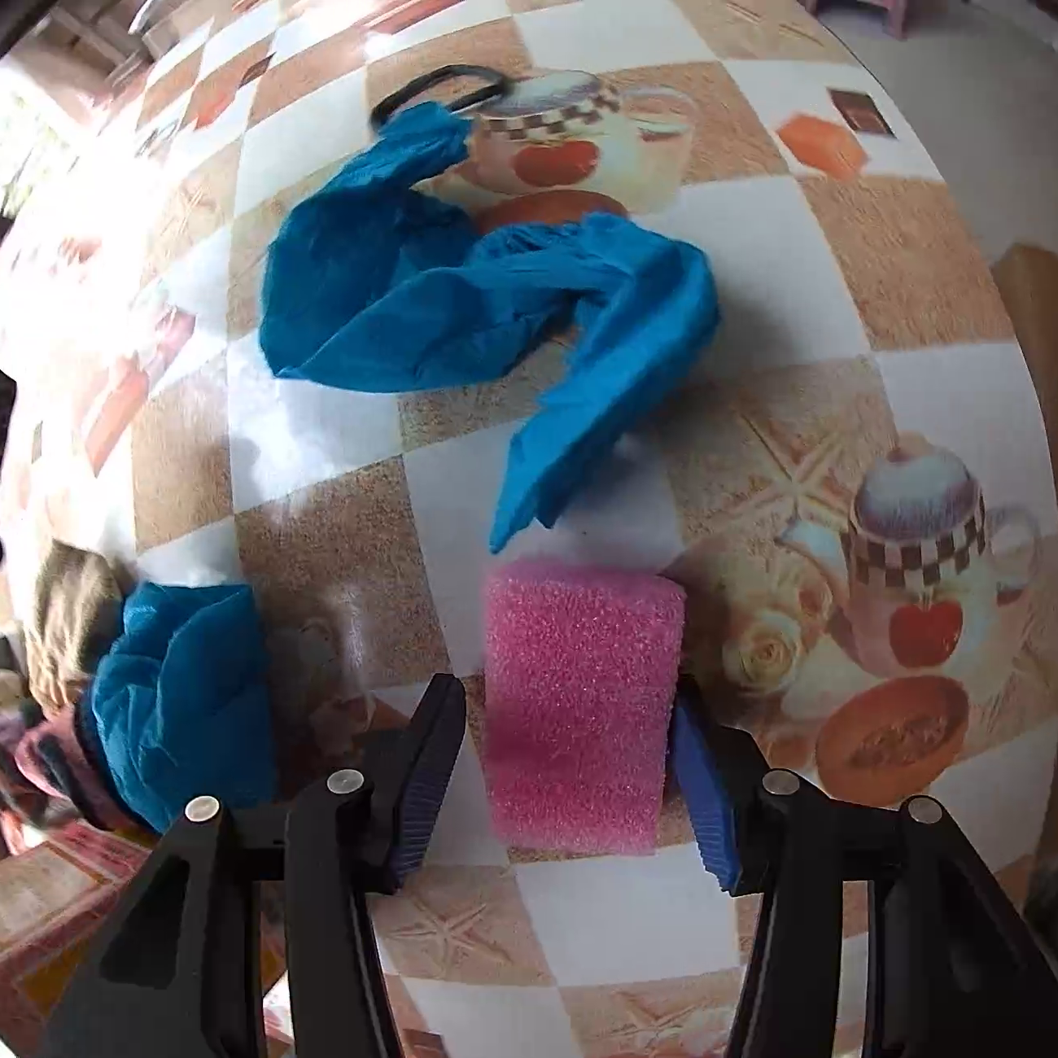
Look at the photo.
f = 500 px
Query: What's the minimum gripper opening that fits around the pink foam sponge (centimeters)? Number only.
Result: 4.3
Query: So how far away from us is the blue cloth at pixel (x=378, y=328) in this picture (centimeters)? Number only.
Result: 9.4
Query: dist the blue cloth at pixel (x=378, y=328) to the pink foam sponge at pixel (x=582, y=648) (centimeters)? Number only.
Result: 8.3
